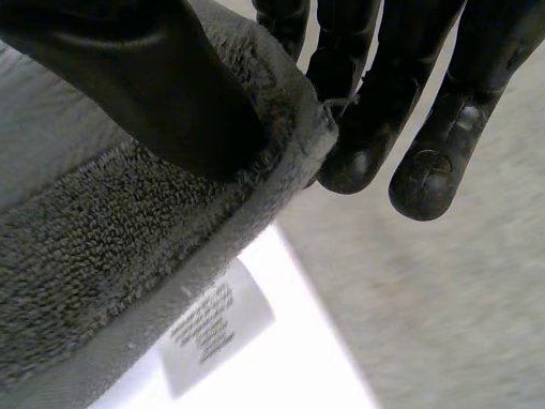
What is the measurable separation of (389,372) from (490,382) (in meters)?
0.154

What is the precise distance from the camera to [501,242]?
1.895 ft

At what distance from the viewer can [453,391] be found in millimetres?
640

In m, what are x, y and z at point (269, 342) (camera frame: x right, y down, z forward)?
(-0.004, 0.181, 0.549)

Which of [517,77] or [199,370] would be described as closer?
[199,370]

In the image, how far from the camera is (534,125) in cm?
53.8

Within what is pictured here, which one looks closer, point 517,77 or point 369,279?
point 517,77

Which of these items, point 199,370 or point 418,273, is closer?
point 199,370

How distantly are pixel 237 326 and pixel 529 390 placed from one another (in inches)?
17.50

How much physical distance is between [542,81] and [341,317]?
0.453m

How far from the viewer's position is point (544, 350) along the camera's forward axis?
1.880 feet

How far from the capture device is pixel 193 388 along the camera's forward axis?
1.356 feet

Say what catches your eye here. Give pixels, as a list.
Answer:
- white label [213, 327]

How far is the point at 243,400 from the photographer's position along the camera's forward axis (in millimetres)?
458

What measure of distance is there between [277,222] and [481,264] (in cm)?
32.8

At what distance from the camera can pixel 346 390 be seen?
641 millimetres

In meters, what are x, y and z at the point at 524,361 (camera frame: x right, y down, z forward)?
(0.367, 0.229, 0.588)

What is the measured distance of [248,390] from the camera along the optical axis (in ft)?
1.551
